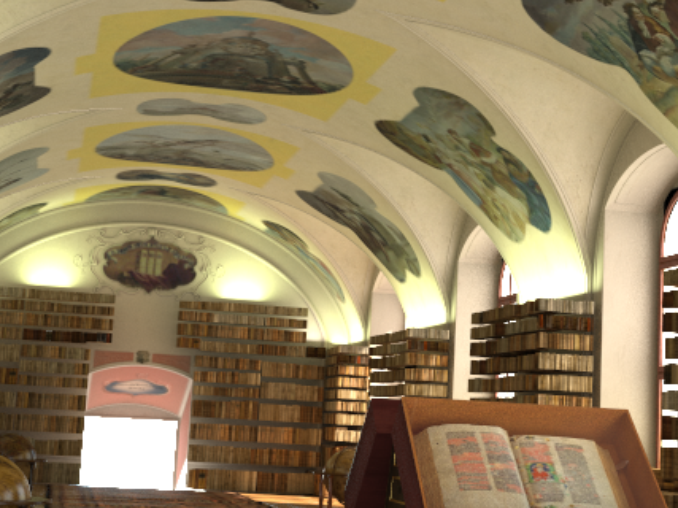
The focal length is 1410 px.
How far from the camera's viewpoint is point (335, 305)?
38.4 m

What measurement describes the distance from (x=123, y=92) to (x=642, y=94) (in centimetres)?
1071

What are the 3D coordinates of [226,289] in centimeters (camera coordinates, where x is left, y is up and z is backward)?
(302, -94, -3796)

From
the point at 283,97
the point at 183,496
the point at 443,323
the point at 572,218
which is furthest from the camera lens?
the point at 183,496

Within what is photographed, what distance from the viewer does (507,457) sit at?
7.03m

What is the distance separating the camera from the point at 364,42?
66.7ft

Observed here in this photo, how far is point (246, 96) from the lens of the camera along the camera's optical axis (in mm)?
24930

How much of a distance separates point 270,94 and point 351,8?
569cm

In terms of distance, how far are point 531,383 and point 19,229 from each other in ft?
64.2

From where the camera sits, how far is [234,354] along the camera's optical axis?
3780 centimetres

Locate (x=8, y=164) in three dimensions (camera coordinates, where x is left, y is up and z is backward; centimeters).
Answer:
(658, 180, -2820)

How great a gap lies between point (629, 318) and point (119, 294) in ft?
62.8

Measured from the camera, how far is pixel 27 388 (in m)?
36.7

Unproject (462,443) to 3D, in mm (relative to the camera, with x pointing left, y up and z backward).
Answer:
(-618, -941, -7056)

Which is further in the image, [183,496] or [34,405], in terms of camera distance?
[34,405]

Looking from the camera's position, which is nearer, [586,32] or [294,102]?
[586,32]

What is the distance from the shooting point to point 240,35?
21.1 meters

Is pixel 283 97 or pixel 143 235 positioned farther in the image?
pixel 143 235

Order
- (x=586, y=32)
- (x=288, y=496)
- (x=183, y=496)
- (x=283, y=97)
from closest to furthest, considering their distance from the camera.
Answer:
(x=586, y=32)
(x=283, y=97)
(x=183, y=496)
(x=288, y=496)

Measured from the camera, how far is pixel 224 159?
3100 cm

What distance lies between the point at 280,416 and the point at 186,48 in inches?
668

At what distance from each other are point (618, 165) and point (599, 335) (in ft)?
8.42

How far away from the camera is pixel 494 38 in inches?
720
